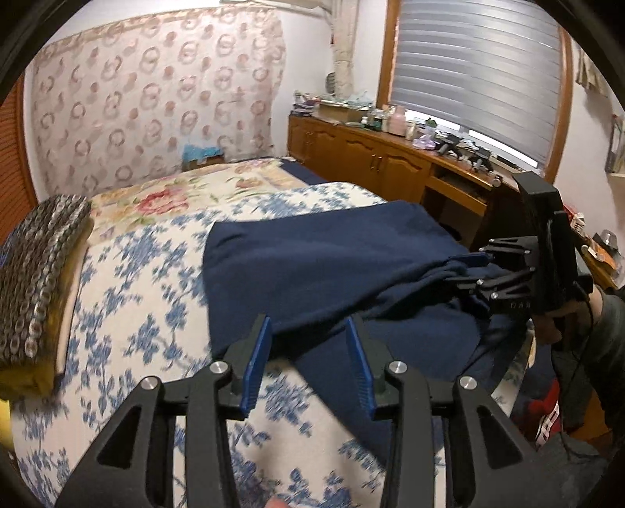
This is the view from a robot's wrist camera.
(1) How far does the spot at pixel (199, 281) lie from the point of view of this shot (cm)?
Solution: 25 cm
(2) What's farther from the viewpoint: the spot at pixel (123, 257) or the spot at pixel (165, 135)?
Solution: the spot at pixel (165, 135)
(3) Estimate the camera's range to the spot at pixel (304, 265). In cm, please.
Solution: 23 cm
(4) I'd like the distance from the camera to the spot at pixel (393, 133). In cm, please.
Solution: 154 cm
